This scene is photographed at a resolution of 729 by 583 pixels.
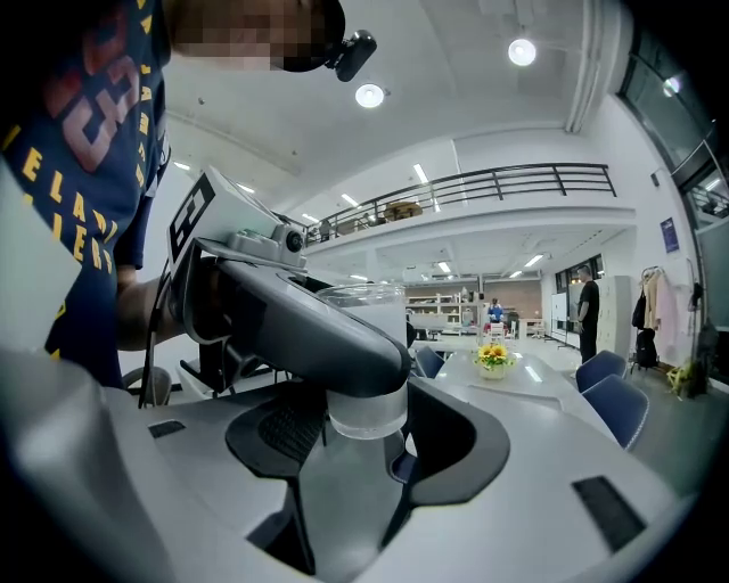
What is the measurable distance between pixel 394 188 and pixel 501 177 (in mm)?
3882

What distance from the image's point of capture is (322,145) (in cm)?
384.7

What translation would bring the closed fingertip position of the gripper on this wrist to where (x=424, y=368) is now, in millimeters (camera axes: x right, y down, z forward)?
(378, 415, 891)

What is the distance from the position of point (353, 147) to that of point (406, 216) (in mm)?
2505

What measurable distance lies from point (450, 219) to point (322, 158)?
4.218m

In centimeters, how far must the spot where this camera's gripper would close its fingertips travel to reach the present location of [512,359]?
96.1

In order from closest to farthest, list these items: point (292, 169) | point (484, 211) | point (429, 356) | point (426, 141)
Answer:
point (429, 356) → point (484, 211) → point (426, 141) → point (292, 169)

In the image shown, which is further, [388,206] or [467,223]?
[388,206]

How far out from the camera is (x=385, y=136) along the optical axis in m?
3.308

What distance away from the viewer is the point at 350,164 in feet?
13.357

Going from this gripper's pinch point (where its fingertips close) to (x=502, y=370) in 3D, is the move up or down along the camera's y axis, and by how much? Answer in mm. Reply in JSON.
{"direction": "down", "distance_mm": 329}

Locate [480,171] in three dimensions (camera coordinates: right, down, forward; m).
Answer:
(2.180, -2.328, 2.486)

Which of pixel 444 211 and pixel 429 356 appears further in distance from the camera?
pixel 444 211

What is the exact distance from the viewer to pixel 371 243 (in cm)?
357.6

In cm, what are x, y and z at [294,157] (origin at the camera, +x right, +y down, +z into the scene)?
(-215.3, -415.6, 420.8)

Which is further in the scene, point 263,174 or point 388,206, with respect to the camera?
point 263,174

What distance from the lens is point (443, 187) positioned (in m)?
2.965

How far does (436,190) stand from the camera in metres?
3.057

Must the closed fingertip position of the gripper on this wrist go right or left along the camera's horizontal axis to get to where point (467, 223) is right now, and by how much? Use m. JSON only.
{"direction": "right", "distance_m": 1.758}

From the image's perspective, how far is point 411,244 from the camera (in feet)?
11.127

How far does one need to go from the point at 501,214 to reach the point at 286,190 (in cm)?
670.4

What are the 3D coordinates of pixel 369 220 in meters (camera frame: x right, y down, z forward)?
(0.109, -1.799, 4.001)

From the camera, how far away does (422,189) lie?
3.431 meters

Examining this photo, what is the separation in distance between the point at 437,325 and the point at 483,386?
8.534 feet

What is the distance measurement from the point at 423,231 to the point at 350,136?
11.210 ft

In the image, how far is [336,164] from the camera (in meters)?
4.228

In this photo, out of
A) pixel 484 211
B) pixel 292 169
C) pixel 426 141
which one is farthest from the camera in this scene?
pixel 292 169
